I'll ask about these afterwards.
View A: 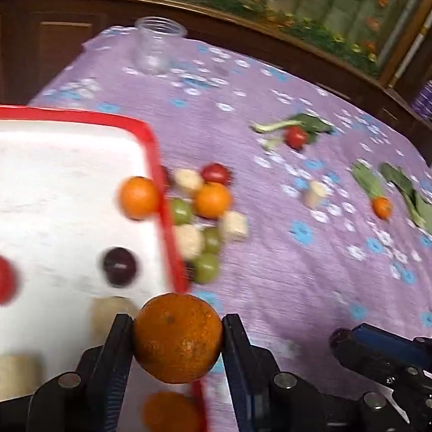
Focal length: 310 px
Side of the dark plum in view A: left.
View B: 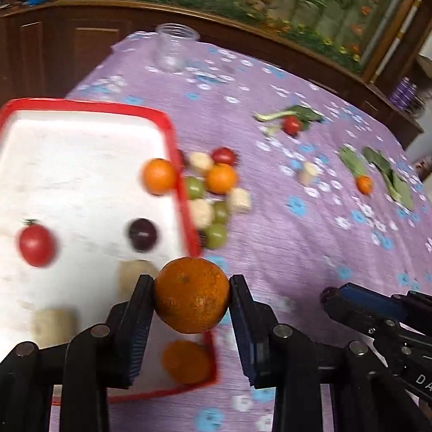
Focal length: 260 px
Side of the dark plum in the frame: left.
